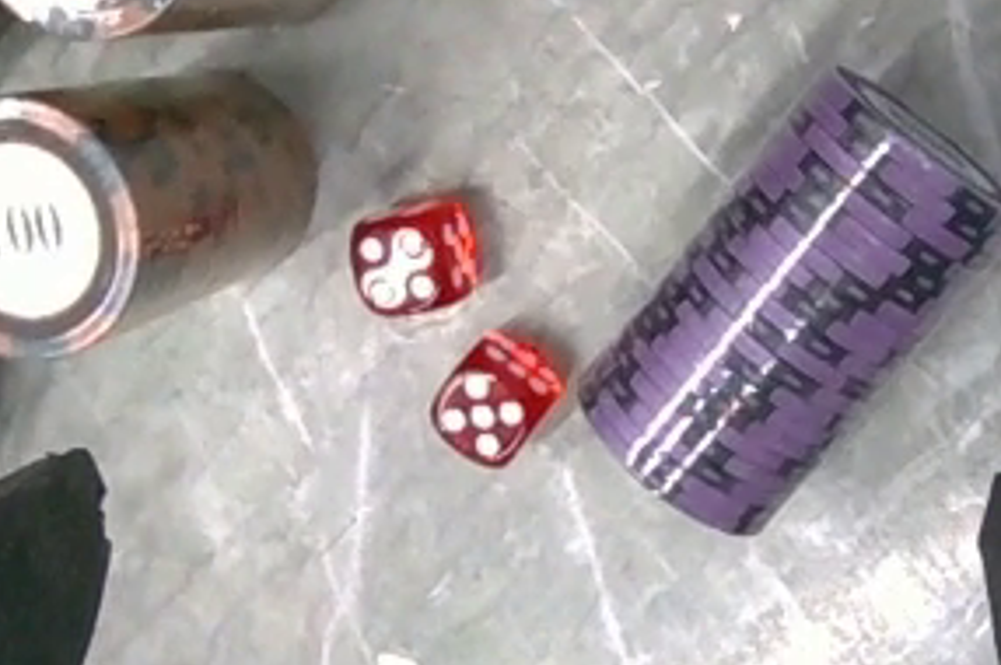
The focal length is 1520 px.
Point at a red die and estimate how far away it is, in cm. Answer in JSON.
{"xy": [498, 393], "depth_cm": 26.7}
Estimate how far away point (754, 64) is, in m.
0.260
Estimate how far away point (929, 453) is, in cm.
26.8
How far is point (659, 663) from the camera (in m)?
0.290
